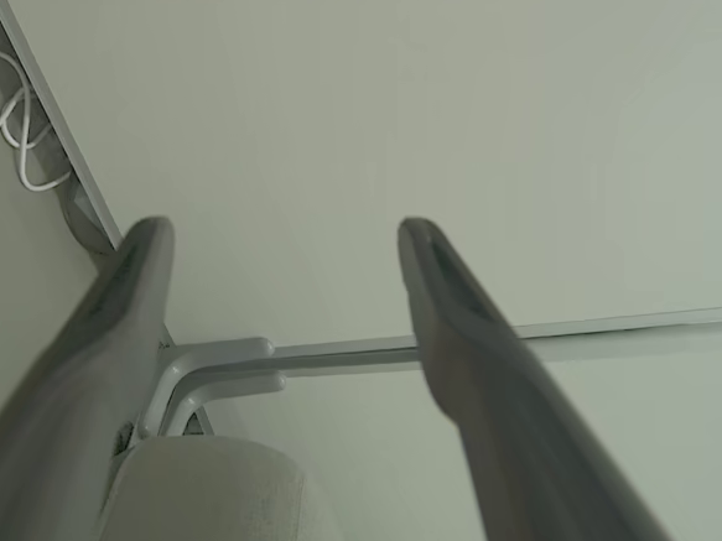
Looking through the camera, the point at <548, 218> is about 79.8 centimetres away.
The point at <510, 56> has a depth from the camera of 66.1 centimetres.
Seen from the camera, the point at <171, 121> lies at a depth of 72.7 centimetres.
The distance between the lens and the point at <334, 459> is 114.8 centimetres.
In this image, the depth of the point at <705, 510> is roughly 115.9 centimetres.
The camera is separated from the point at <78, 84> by 69.7 centimetres.
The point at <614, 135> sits 72.0 centimetres from the camera.
